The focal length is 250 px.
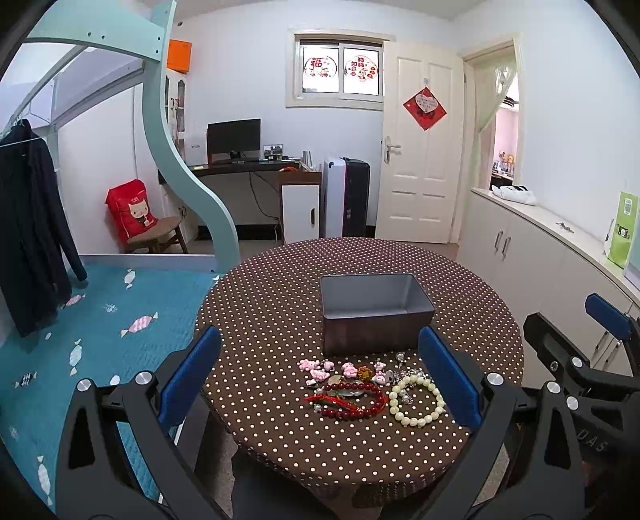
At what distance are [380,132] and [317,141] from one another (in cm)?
59.6

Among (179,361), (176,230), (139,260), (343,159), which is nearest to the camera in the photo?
(179,361)

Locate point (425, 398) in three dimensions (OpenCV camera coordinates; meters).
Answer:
(0.124, 0.166, 0.236)

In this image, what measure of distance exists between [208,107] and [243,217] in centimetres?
119.8

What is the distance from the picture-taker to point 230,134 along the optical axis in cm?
192.3

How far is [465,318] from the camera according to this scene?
1.183 feet

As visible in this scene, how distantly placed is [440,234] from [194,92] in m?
2.896

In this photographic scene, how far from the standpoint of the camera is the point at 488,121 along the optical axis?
1641 millimetres

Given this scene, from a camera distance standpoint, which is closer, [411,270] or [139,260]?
[411,270]

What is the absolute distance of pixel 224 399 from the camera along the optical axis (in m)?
0.231

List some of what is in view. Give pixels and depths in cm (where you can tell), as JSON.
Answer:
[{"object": "cream bead bracelet", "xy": [418, 400]}, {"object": "dark red bead bracelet", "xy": [352, 397]}, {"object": "grey metal box", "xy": [376, 312]}, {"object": "blue mat", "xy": [80, 327]}, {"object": "brown polka-dot cloth", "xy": [279, 304], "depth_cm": 40.1}]

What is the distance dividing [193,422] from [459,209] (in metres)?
2.667

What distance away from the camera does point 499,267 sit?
100.1 cm

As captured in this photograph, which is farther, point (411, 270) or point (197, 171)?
point (197, 171)

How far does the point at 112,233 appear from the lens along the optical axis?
1.327m

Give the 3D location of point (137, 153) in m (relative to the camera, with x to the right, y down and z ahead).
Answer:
(-1.562, -0.893, 1.521)

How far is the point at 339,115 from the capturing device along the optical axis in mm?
1963

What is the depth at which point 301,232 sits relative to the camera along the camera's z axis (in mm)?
1830
